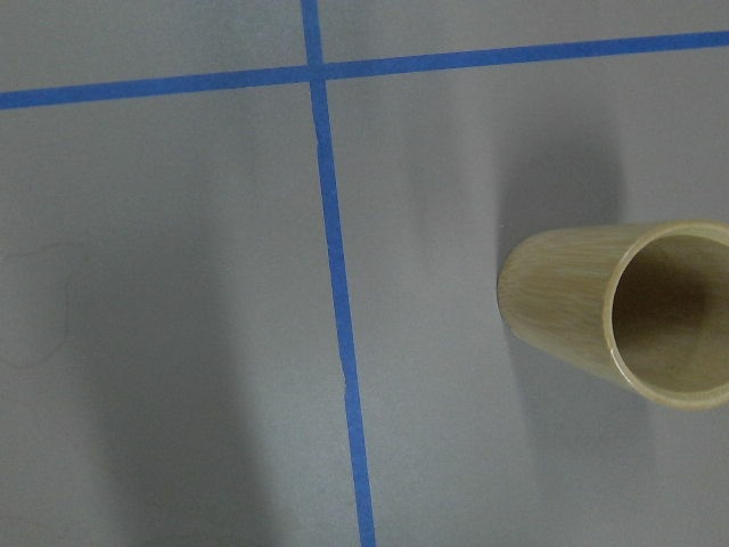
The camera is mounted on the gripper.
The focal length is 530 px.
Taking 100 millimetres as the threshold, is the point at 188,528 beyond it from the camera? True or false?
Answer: True.
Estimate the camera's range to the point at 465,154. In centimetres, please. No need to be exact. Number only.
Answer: 34
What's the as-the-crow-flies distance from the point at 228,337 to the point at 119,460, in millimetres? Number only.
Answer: 104
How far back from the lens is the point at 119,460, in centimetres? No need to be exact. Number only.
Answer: 33
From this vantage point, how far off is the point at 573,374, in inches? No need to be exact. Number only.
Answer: 14
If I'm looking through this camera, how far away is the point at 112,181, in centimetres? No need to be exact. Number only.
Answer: 32
